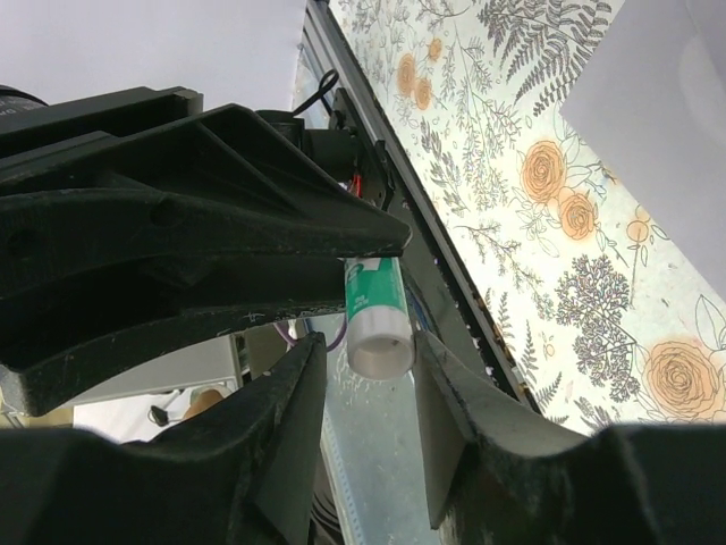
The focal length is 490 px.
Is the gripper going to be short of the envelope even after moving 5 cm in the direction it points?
Yes
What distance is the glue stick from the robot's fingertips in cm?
1.1 cm, roughly.
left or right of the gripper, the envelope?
The answer is right.
